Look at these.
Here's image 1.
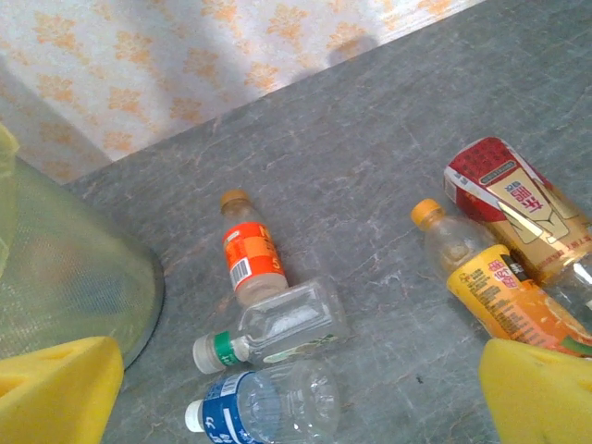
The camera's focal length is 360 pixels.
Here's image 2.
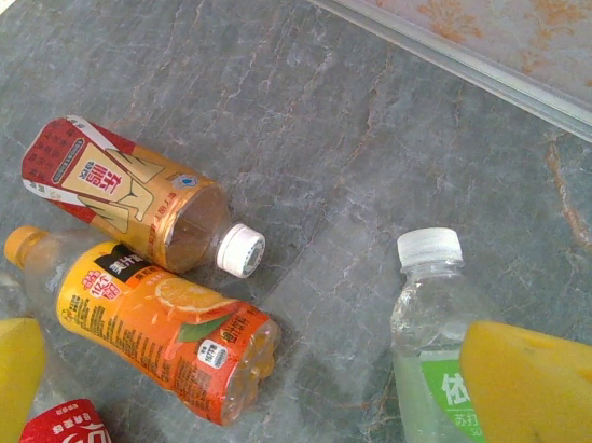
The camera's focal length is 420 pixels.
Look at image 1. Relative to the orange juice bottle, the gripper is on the left.
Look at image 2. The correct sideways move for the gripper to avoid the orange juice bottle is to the right.
